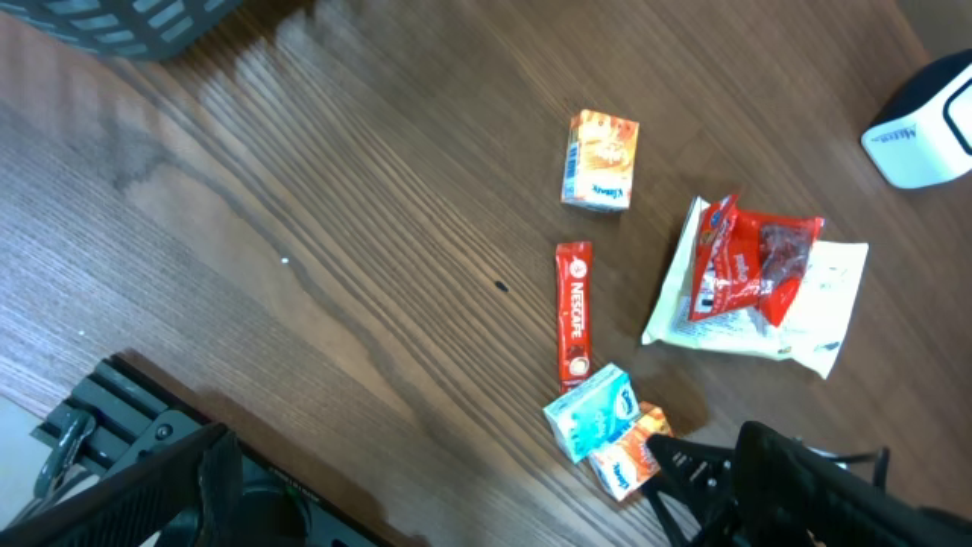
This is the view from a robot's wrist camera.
My fingers vs the red stick pack at [574, 252]: how far apart, left to right (cm)?
7.4 centimeters to the right
how far r the fingers from the grey plastic basket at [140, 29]
Use cm.
approximately 30.7 centimeters
What distance along the pointing axis separates the jaws from the packet at [602, 143] (cm)?
approximately 33.4 centimeters
Right or left: which way to slide the gripper toward the packet at [602, 143]?
right
remaining TCP advance to the red stick pack at [574, 252] (cm)?
approximately 30.9 centimeters
